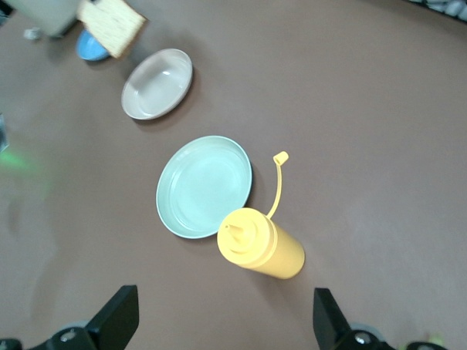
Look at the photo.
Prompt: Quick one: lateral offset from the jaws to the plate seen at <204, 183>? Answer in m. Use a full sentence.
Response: The off-center distance of the plate seen at <204, 183> from the gripper centerline is 0.068 m left.

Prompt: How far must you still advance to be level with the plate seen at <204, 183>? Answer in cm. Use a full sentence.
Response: The forward distance from the fingertips along the gripper's pointing direction to the plate seen at <204, 183> is 40.3 cm.

